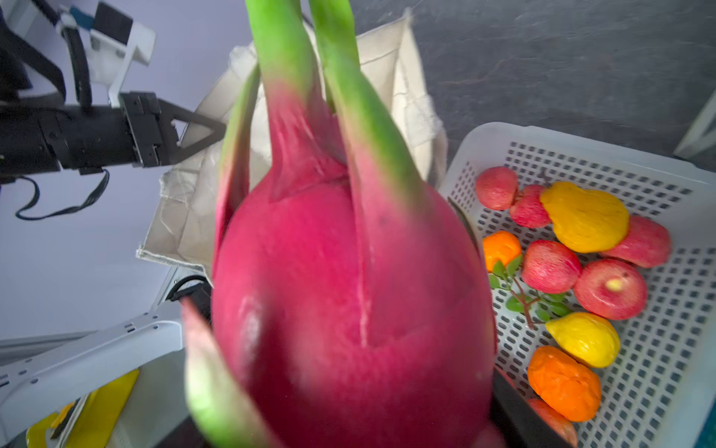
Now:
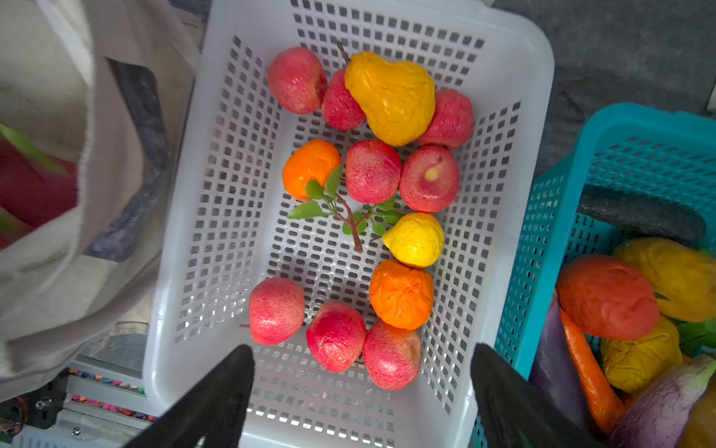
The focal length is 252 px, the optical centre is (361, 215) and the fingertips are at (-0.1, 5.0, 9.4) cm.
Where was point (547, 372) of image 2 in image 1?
out of view
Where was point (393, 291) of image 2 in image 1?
[558, 374]
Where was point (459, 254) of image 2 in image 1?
[640, 368]
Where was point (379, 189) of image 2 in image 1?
[557, 282]
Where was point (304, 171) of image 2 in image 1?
[493, 253]
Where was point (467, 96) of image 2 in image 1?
[665, 226]
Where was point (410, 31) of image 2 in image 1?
[609, 172]
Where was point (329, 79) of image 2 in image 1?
[520, 189]
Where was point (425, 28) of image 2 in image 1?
[626, 173]
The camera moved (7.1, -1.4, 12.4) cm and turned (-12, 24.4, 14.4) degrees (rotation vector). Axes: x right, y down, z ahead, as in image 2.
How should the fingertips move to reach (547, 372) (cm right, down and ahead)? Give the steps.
In image 1: out of view, so can't triangulate
Depth ≈ 25.5 cm
Right of the camera ≈ 18.9 cm
Down from the camera ≈ 15.0 cm
From the fingertips = (right, down, depth) - fingertips = (18.9, 15.0, 25.5) - (-0.1, 5.0, 9.4) = (19.0, 10.0, 16.1) cm
Is that point where the fingertips would close? no
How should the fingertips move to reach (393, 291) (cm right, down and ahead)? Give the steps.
In image 1: (558, 374)
Lens distortion: small
Corrected for the turn = (558, 374) rotated by (12, -24.4, -14.4) degrees = (432, 258)
Shift in x = 432 - 393 = 39 px
Pixels from centre = 432 - 361 = 71 px
Depth = (focal length * move right - pixels from centre * move ahead) / shift = (252 * 7.1 - 71 * 12.4) / 39 = (1789.2 - 880.4) / 39 = 908.8 / 39 = 23.3 cm
Right of the camera ≈ 2.9 cm
Down from the camera ≈ 6.6 cm
From the fingertips = (right, down, depth) - fingertips = (2.9, 6.6, 23.3) - (-0.1, 5.0, 9.4) = (3.0, 1.6, 13.9) cm
Is that point where the fingertips would close? no
